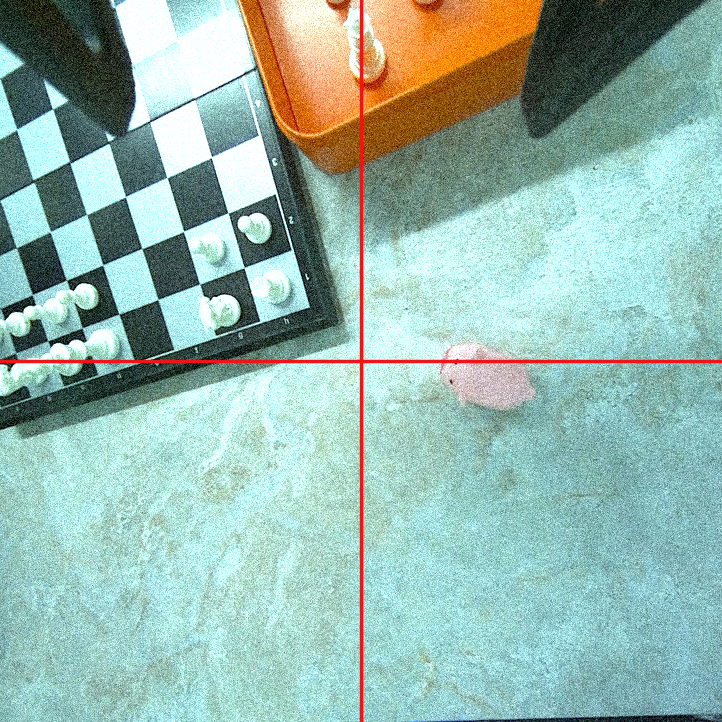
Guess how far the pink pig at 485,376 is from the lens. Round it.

approx. 22 centimetres

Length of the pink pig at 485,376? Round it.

approx. 5 centimetres

